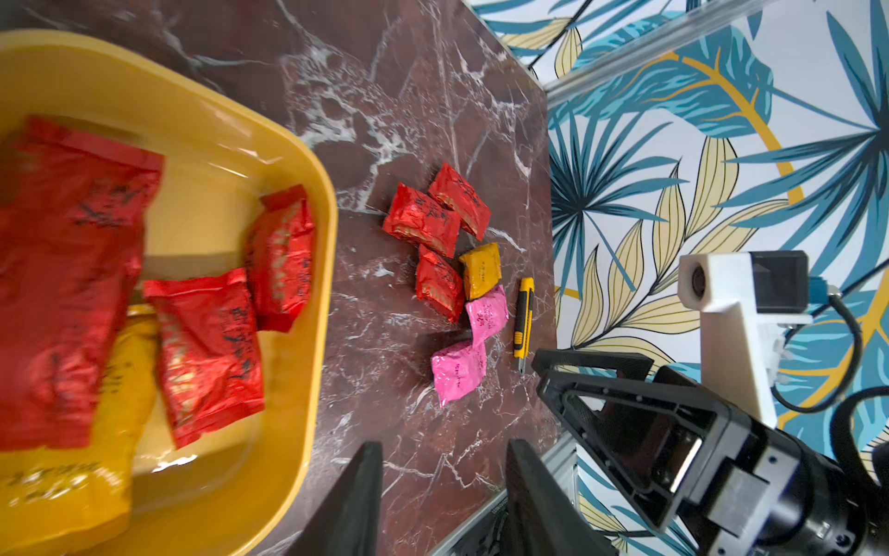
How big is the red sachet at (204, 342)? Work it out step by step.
True size ≈ 9.3 cm
Opposite edges: (194, 279), (219, 428)
Apparent size = √((219 − 194)² + (428 − 279)²) = 151 px
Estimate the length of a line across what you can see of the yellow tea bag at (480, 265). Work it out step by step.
True size ≈ 5.9 cm
Opposite edges: (477, 247), (486, 292)
Apparent size = √((486 − 477)² + (292 − 247)²) = 46 px
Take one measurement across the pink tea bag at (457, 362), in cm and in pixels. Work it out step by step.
True size ≈ 5.9 cm
Opposite edges: (451, 345), (469, 392)
Apparent size = √((469 − 451)² + (392 − 345)²) = 50 px
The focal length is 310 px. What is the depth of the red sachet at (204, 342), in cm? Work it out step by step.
Distance from the camera = focal length × true size / apparent size = 310 × 9.3 / 151 = 19.1 cm
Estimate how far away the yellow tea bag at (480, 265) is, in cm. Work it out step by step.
Distance from the camera = focal length × true size / apparent size = 310 × 5.9 / 46 = 39.8 cm
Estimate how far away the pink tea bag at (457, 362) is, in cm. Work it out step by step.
Distance from the camera = focal length × true size / apparent size = 310 × 5.9 / 50 = 36.6 cm
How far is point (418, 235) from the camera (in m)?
0.34
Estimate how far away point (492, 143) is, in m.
0.52
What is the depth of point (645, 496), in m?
0.16
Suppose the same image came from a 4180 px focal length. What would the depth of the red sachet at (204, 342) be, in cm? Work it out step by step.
Distance from the camera = focal length × true size / apparent size = 4180 × 9.3 / 151 = 257.4 cm
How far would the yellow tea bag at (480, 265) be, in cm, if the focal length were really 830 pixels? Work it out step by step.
Distance from the camera = focal length × true size / apparent size = 830 × 5.9 / 46 = 106.5 cm
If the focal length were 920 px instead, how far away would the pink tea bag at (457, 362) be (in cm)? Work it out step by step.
Distance from the camera = focal length × true size / apparent size = 920 × 5.9 / 50 = 108.6 cm
